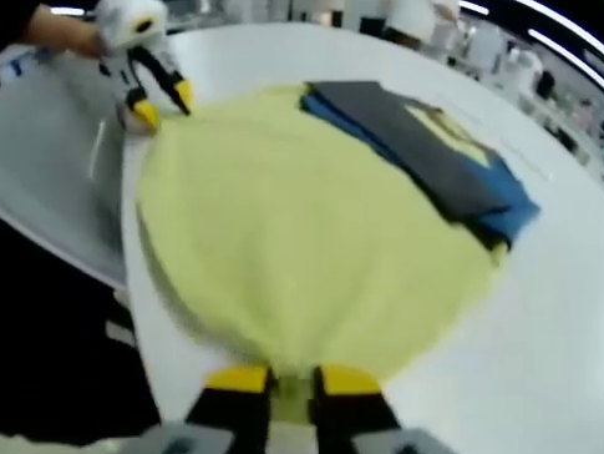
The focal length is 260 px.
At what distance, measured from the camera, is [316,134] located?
26.5 centimetres

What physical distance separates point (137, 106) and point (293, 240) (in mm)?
239

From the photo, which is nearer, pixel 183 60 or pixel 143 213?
pixel 143 213

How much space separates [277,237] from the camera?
0.167m

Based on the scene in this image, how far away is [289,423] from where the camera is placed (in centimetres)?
9.5

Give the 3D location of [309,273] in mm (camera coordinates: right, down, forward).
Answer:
(5, 27, 152)

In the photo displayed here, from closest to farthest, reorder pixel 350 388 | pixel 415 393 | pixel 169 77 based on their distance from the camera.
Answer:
pixel 350 388
pixel 415 393
pixel 169 77

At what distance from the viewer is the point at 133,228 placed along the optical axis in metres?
0.166

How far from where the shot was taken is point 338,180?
8.42 inches

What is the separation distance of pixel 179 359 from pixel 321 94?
34.2 cm

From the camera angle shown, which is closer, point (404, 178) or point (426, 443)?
point (426, 443)

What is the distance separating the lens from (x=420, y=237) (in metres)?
0.180

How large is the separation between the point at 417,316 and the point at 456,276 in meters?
0.049

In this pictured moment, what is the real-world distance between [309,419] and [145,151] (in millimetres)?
277

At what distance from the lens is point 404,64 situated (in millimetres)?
665

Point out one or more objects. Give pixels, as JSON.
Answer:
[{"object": "white table", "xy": [578, 332]}]

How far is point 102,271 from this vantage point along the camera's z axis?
0.451 ft

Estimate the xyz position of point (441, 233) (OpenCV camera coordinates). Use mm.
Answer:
(109, 4, 185)
